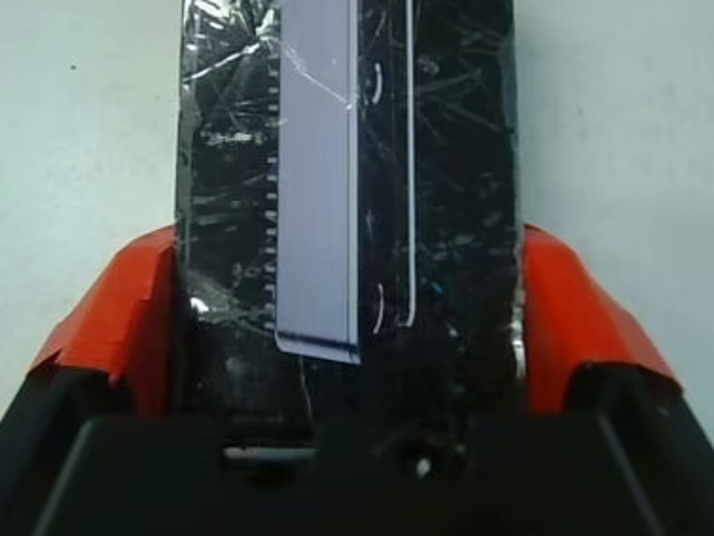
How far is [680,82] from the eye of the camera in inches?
4.92

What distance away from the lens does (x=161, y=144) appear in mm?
116

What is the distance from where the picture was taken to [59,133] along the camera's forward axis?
11.6cm

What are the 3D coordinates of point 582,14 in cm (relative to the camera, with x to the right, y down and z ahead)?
(5.0, -5.6, 13.0)

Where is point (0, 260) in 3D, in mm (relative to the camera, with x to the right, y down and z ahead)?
(-67, -1, 106)

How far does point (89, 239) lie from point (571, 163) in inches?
3.79

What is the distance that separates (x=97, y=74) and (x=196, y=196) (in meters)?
0.042

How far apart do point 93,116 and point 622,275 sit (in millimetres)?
110

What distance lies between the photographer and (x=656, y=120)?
0.399 ft

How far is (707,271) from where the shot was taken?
111 millimetres

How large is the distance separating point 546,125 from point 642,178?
0.87 inches

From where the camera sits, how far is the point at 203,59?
10.4 cm

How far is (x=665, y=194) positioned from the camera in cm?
11.6

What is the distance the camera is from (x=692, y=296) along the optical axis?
10.9 cm

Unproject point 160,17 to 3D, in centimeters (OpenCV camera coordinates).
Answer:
(-4.3, -5.4, 12.6)

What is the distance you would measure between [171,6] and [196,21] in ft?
0.092

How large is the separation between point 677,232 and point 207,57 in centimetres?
9.5

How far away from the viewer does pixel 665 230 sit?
113mm
